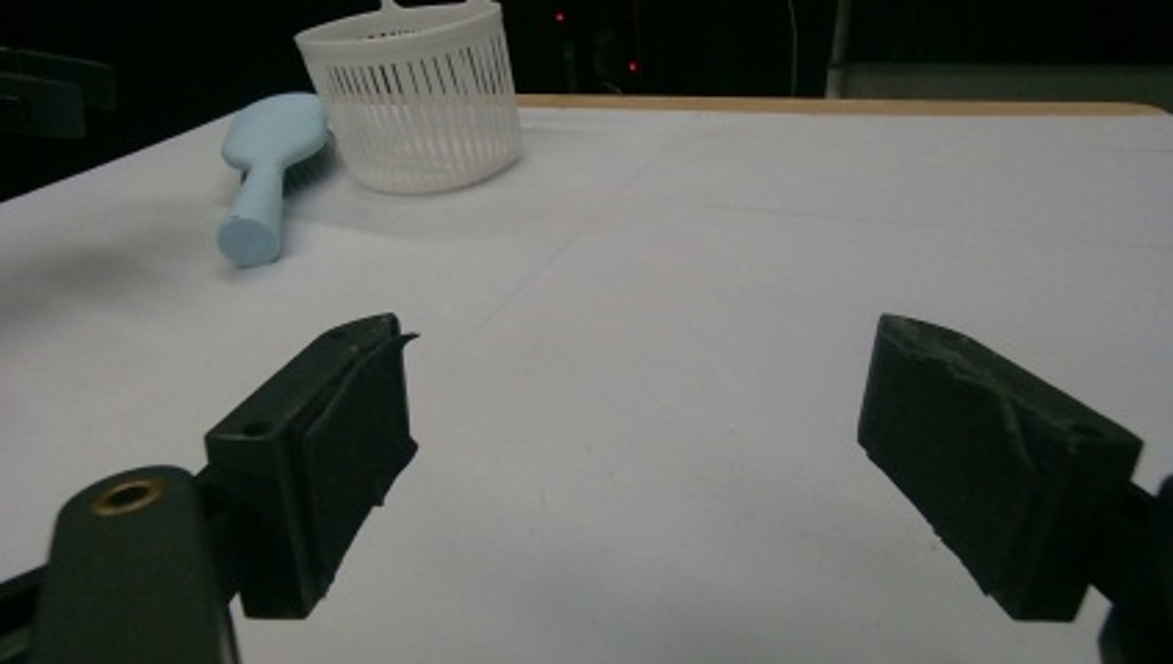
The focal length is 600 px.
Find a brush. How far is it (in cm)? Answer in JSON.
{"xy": [278, 148], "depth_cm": 39.6}
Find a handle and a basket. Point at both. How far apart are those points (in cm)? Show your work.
Handle: at (250, 228), depth ≈ 31.7 cm
Basket: at (405, 62), depth ≈ 32.4 cm
Difference across the image ≈ 12.1 cm
Depth difference = 32.4 − 31.7 = 0.7 cm
Straight-line distance = √(difference across the image² + depth difference²) = √(12.1² + 0.7²) = 12.1 cm
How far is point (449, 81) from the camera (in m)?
0.338
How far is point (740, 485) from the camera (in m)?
0.174
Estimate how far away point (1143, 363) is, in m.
0.192
